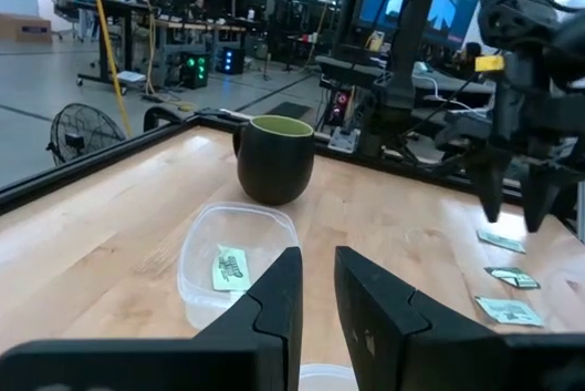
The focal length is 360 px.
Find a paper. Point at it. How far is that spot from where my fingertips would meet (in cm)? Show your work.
Where the fingertips would meet: pixel (316, 257), depth ≈ 11.0 cm
Paper: pixel (231, 276), depth ≈ 34.2 cm
Ahead = object depth − fingertip depth = 34.2 − 11.0 = 23.2 cm
Right of the fingertips ≈ -5.9 cm
Down from the fingertips ≈ 5.8 cm
Straight-line distance = √(ahead² + right² + down²) = √(23.2² + (-5.9)² + 5.8²) = 24.6 cm
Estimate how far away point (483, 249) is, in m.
0.490
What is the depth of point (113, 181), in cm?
47.3
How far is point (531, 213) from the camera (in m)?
0.399
